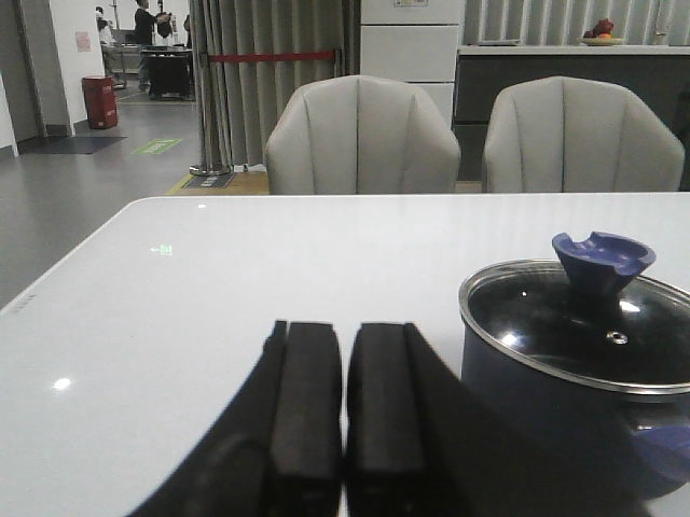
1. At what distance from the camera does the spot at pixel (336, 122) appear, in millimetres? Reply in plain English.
The spot at pixel (336, 122) has a depth from the camera of 1364 mm.
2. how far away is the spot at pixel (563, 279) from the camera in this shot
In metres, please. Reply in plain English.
Relative to the camera, the spot at pixel (563, 279) sits at a depth of 0.399 m.
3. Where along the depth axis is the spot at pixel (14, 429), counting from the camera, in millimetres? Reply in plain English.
Along the camera's viewing axis, the spot at pixel (14, 429) is 382 mm out.
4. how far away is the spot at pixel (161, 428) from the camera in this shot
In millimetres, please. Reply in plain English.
From the lens, the spot at pixel (161, 428) is about 384 mm away.
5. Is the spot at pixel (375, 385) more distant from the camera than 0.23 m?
No
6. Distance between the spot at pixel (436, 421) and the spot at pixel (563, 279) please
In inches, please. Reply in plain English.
distance from the spot at pixel (436, 421) to the spot at pixel (563, 279) is roughly 13.9 in
